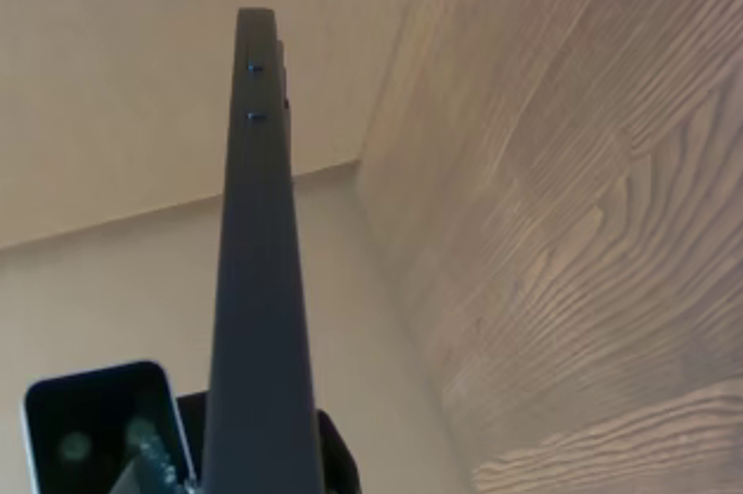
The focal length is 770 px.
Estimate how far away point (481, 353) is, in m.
0.737
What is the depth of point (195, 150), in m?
0.798
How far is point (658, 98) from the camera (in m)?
0.397
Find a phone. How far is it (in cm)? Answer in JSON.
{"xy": [93, 412], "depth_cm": 21.9}
